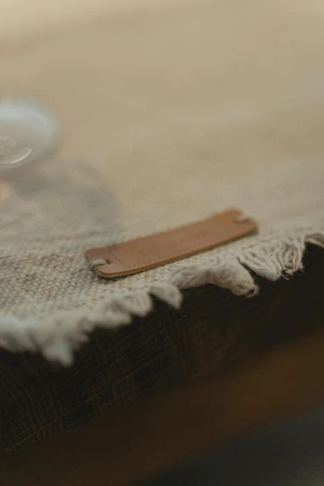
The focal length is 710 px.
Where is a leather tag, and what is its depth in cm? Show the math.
Location: (169, 245)
Edges: (92, 266), (253, 221)
Size in the image = √((253 - 92)² + (266 - 221)²) = 167 px
True size ≈ 5.6 cm
Distance = focal length × true size / size in the image = 710 × 5.6 / 167 = 23.8 cm
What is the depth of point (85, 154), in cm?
30.7
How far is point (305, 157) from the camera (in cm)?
30.2
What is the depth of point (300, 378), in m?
0.250
